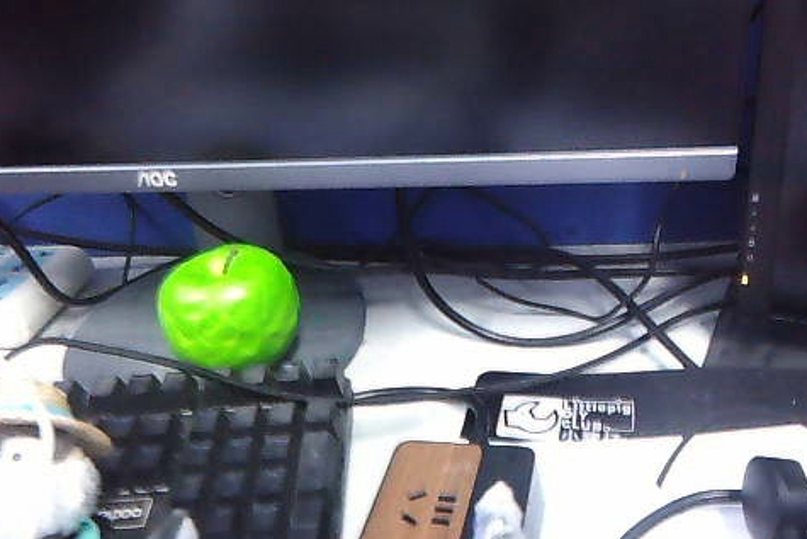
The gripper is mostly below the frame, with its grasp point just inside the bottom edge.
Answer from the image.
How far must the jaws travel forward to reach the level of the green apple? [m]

The green apple is 0.278 metres ahead.

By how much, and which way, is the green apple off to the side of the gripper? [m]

Roughly 0.096 metres left for the green apple.

